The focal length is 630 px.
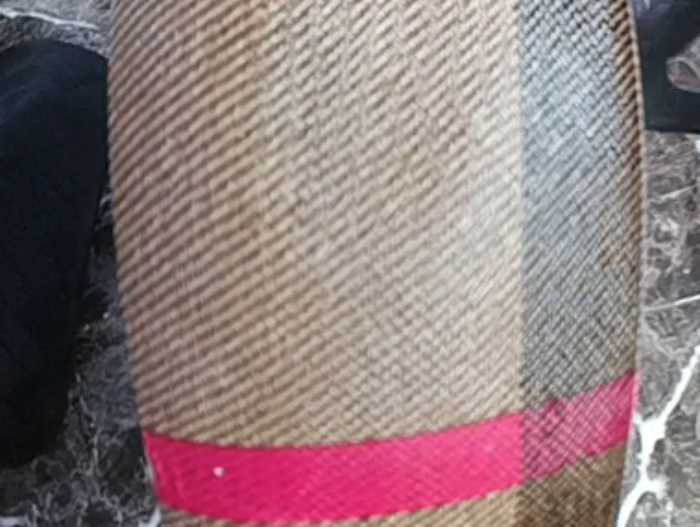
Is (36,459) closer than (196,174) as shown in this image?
No

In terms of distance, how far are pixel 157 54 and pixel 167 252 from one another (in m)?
0.019

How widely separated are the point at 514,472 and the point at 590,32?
0.159 ft

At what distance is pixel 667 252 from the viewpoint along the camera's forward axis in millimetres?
321

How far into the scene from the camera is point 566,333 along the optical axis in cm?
6.5

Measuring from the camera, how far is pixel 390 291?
59 millimetres

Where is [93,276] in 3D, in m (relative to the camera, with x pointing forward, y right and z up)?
(0.227, -0.097, -0.005)

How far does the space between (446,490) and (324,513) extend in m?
0.013

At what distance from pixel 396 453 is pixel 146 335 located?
2.8cm

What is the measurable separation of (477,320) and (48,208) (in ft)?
0.586

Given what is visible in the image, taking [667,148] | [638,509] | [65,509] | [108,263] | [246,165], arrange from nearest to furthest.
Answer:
[246,165]
[65,509]
[108,263]
[638,509]
[667,148]

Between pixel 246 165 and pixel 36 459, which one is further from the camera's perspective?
pixel 36 459

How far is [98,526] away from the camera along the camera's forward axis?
0.639 ft

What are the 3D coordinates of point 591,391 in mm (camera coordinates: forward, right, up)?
(68, 27, -15)

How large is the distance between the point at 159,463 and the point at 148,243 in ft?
0.082

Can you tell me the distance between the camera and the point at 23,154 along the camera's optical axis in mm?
196

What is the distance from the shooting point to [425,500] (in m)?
0.064

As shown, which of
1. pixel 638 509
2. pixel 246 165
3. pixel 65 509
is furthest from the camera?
pixel 638 509

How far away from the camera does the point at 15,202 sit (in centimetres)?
19.0

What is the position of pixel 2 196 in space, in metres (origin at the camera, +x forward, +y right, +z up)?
(0.188, -0.115, 0.021)

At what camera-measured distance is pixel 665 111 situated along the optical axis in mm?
117

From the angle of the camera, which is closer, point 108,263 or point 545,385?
point 545,385

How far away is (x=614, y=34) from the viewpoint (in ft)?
0.207
